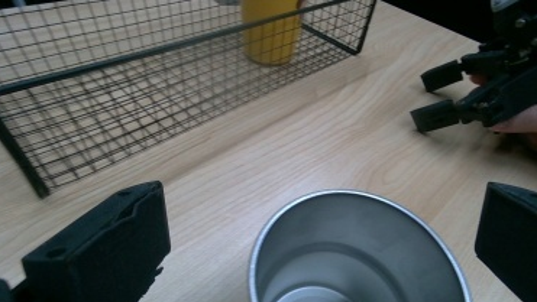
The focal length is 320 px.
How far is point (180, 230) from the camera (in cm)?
20.7
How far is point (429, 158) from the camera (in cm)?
28.8
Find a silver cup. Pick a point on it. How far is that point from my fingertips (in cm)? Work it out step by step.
Where the fingertips would meet: pixel (316, 194), depth ≈ 11.4 cm
Silver cup: pixel (358, 282), depth ≈ 16.9 cm
Forward = object depth − fingertip depth = 16.9 − 11.4 = 5.5 cm
Right of the fingertips ≈ 2.7 cm
Down from the fingertips ≈ 5.1 cm
Distance = √(forward² + right² + down²) = √(5.5² + 2.7² + 5.1²) = 8.0 cm
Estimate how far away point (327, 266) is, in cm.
17.0
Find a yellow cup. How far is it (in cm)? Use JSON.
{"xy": [271, 39], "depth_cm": 33.3}
